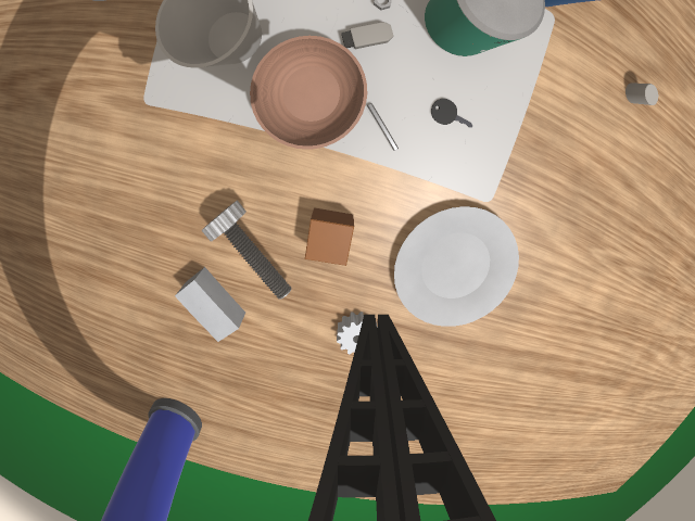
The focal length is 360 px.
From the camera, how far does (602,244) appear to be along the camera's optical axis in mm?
389

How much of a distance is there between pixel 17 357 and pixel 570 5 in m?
1.02

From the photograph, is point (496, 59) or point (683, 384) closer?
point (496, 59)

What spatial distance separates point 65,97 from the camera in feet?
1.00

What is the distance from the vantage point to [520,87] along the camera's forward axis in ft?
1.04

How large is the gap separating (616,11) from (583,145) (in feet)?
0.60

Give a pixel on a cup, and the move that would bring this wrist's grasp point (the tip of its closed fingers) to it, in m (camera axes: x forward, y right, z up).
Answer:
[207, 32], offset (0.167, -0.146, 0.247)

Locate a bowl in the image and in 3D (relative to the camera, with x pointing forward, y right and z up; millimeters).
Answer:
(308, 92), at (318, -37, 161)

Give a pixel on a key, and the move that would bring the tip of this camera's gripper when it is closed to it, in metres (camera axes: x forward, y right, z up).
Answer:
(446, 113), offset (0.208, 0.089, 0.168)

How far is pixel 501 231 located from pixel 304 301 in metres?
0.24

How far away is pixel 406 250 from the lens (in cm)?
37.5

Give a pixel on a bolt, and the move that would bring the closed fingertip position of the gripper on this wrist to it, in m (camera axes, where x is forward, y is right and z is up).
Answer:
(247,248), offset (0.237, -0.111, 0.035)

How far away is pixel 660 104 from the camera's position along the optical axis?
12.18 inches

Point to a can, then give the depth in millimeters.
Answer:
[481, 23], 202 millimeters

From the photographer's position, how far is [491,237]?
37.4 centimetres

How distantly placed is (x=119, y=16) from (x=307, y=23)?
0.21 meters

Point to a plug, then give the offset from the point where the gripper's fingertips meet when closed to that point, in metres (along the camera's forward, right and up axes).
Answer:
(367, 35), offset (0.168, 0.009, 0.230)

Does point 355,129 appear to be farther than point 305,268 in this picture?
No

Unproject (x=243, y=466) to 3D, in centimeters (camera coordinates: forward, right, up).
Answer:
(55.6, -18.6, -36.9)

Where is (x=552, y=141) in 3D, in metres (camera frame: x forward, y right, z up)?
(0.339, 0.226, 0.131)

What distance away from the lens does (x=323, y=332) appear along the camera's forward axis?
0.43 m

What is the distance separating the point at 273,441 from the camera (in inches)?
20.55
